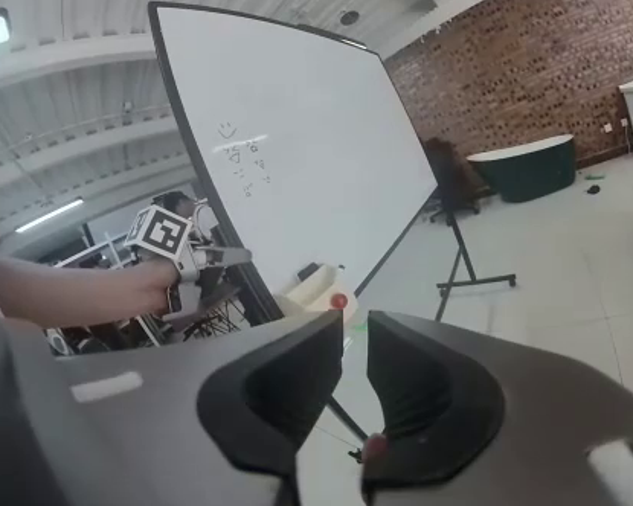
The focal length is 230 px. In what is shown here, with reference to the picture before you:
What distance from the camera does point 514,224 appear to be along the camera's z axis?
1685 millimetres

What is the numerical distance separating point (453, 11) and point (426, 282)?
3203mm

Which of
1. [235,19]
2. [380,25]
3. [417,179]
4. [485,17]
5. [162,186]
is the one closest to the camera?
[235,19]

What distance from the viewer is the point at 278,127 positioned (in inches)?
20.48

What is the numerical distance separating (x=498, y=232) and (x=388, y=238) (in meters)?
1.77

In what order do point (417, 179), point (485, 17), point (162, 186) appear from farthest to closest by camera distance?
point (162, 186) → point (485, 17) → point (417, 179)

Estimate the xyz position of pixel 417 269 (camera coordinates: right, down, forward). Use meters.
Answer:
(0.941, 0.178, 2.081)

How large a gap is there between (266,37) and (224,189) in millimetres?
508

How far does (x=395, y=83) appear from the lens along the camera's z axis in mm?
2512

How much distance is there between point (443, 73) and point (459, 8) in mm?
892

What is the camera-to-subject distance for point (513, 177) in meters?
1.77

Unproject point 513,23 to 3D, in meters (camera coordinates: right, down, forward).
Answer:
(2.143, -2.476, 1.170)

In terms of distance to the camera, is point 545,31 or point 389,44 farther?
point 389,44

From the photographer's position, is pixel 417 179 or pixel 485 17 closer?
pixel 417 179

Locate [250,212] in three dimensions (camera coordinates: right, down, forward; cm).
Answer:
(-13.4, -7.8, 46.4)

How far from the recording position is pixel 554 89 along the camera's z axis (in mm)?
1312

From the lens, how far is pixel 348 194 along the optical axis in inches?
25.73

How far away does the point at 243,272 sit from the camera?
435 millimetres

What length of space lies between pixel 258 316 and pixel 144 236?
9.79 inches

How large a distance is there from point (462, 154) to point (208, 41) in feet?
10.31

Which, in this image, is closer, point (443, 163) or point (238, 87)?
point (238, 87)

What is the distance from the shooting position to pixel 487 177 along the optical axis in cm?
203.2

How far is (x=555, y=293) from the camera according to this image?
920 millimetres
